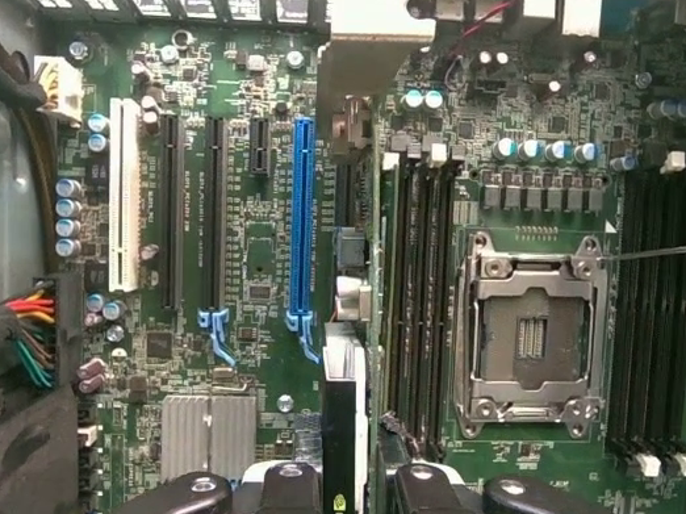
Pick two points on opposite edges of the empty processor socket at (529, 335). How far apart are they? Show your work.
Physical span ≈ 8.4 cm
Edges: (525, 422), (533, 253)
Apparent span = √((533 − 525)² + (422 − 253)²) = 169 px
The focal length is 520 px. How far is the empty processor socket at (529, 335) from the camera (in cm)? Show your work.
Distance from the camera = focal length × physical span / apparent span = 520 × 8.4 / 169 = 25.8 cm
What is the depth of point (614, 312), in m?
0.260
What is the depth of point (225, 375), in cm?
24.9
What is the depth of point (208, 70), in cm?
24.2
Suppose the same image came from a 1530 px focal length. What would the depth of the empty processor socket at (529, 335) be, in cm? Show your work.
Distance from the camera = focal length × physical span / apparent span = 1530 × 8.4 / 169 = 76.0 cm
